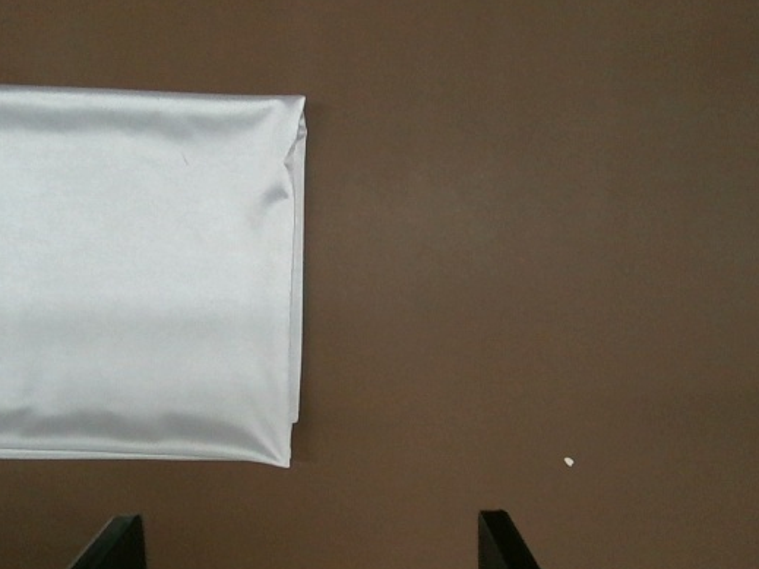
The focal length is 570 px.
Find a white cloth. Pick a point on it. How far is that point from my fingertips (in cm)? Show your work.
Where the fingertips would meet: at (312, 518), depth ≈ 16.4 cm
White cloth: at (91, 247), depth ≈ 53.4 cm
Ahead = object depth − fingertip depth = 53.4 − 16.4 = 37.0 cm
Right of the fingertips ≈ -23.4 cm
Down from the fingertips ≈ -12.1 cm
Straight-line distance = √(ahead² + right² + down²) = √(37.0² + (-23.4)² + (-12.1)²) = 45.4 cm
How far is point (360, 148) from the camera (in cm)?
54.1
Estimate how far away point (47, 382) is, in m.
0.539
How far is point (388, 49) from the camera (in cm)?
53.4
